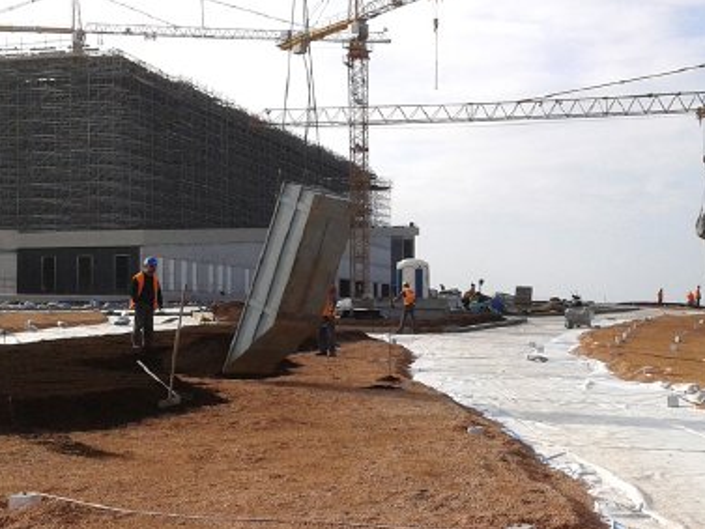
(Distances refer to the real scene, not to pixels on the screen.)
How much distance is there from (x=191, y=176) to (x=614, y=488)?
65.9 m

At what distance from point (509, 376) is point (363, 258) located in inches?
2332

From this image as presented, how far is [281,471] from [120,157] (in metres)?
57.8

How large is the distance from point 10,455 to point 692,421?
298 inches

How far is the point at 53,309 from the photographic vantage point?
40537 mm

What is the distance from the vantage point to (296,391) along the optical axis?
44.4 ft

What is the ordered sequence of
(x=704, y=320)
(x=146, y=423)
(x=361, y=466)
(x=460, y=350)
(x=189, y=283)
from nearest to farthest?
(x=361, y=466) → (x=146, y=423) → (x=460, y=350) → (x=704, y=320) → (x=189, y=283)

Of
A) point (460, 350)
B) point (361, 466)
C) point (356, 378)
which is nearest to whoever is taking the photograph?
point (361, 466)

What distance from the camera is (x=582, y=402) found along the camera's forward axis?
1326 centimetres

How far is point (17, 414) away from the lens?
1058 cm

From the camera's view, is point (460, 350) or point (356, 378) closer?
point (356, 378)

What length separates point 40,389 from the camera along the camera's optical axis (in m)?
11.6

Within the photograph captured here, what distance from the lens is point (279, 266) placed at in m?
15.4

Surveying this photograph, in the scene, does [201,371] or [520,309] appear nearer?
[201,371]

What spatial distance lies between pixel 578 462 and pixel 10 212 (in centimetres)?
6138

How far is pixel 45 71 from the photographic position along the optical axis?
6368cm

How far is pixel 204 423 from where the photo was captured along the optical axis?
10831mm

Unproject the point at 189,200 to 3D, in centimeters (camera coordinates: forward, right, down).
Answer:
(7163, -1196, -466)

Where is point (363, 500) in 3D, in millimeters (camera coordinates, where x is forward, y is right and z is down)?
(6889, 82, 1714)

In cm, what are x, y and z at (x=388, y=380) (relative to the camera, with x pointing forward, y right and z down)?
(1522, 57, 186)

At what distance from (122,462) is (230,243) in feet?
162

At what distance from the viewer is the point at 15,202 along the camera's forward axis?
64.7m
